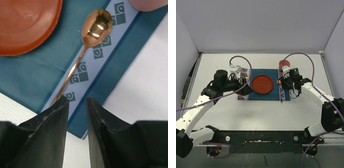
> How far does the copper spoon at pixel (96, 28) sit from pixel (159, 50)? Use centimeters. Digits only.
11
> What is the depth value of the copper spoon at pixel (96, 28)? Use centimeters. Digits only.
19
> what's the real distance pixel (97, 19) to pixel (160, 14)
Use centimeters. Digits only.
10
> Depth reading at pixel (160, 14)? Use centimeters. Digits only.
21
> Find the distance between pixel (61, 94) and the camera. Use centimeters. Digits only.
22
